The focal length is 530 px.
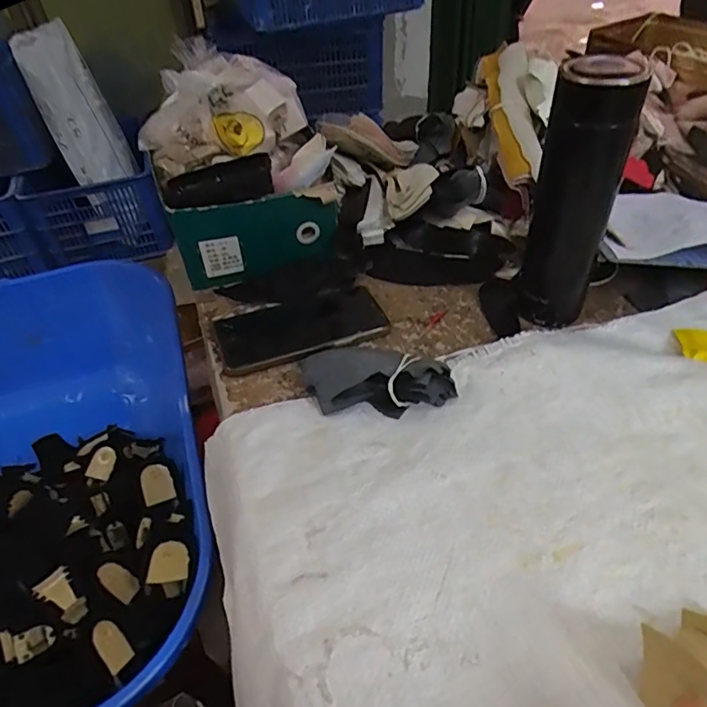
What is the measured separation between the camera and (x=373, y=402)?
44.1 cm

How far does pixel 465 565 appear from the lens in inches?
13.70

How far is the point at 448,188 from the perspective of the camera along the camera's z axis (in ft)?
1.959

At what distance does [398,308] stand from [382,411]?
0.475 ft

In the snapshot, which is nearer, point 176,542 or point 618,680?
point 618,680

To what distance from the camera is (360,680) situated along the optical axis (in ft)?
0.986

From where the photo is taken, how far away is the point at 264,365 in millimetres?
483

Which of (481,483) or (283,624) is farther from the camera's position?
(481,483)

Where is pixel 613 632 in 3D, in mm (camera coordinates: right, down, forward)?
(155, 166, 314)

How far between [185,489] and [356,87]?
6.217 ft

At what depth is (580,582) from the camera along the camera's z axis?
1.102 ft

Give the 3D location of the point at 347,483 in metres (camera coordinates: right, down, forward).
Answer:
(-0.005, 0.097, 0.394)

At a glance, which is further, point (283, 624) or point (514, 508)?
point (514, 508)

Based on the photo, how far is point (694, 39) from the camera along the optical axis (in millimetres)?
748

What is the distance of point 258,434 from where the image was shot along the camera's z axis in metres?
0.425

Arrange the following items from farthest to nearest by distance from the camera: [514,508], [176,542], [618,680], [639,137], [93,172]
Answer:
[93,172], [639,137], [176,542], [514,508], [618,680]

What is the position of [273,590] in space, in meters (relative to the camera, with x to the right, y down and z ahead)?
(-0.051, 0.153, 0.340)

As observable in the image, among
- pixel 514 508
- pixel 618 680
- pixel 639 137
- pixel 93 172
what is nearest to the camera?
pixel 618 680

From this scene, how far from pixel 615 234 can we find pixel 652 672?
0.380 meters

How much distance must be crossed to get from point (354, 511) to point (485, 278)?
0.316 m

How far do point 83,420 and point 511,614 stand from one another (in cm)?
70.8

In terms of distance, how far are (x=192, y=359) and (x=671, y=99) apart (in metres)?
0.880

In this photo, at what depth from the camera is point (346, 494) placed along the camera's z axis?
15.23 inches
